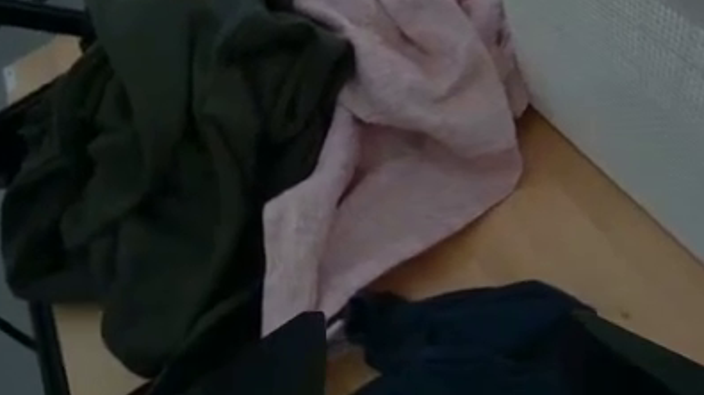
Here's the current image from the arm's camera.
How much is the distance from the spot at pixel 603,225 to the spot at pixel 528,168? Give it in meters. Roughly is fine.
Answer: 0.08 meters.
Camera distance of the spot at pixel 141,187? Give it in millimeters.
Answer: 440 millimeters.
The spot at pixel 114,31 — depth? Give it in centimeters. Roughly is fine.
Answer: 47 centimeters.
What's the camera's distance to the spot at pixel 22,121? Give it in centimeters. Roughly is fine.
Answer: 67 centimeters.
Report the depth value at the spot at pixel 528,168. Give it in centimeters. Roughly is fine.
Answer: 46 centimeters.
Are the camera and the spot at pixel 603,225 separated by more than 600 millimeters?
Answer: No.
